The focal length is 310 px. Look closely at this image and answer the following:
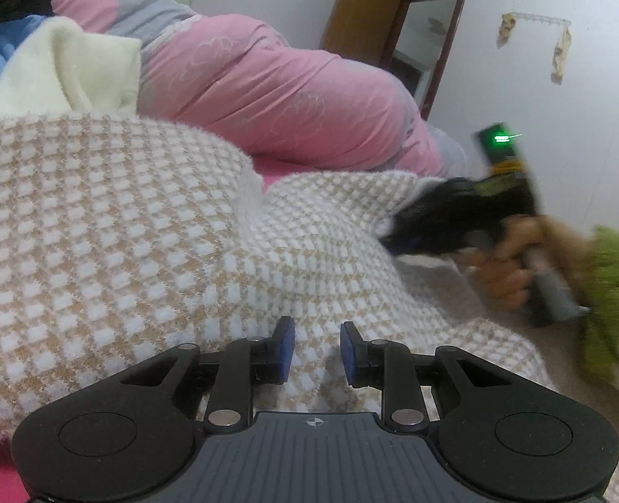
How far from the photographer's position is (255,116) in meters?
0.406

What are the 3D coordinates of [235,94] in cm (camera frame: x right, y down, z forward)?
(-10.0, -21.1, 37.3)

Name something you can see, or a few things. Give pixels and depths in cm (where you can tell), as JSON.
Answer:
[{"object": "checked knit garment", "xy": [129, 231], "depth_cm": 12.3}, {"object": "pink quilt", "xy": [274, 91], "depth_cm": 40.3}, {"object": "cream garment", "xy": [67, 66]}, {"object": "green sleeve", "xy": [609, 289]}]

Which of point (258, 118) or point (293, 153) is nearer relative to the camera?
point (258, 118)

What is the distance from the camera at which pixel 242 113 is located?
39.3 centimetres

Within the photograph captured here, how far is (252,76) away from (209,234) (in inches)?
13.00

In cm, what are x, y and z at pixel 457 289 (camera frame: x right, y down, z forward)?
(14.9, 3.8, 28.9)

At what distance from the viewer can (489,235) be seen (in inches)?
9.36

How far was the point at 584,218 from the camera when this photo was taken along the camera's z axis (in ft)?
3.253

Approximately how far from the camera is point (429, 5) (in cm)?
181.8

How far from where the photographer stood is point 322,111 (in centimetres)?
46.8

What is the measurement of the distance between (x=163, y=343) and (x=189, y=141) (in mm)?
146

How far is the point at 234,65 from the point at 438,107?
1.803 m

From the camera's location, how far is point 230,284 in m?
0.135

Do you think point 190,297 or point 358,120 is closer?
point 190,297

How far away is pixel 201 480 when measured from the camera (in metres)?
0.042

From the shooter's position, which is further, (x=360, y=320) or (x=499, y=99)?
(x=499, y=99)

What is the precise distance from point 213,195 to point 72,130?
96 mm
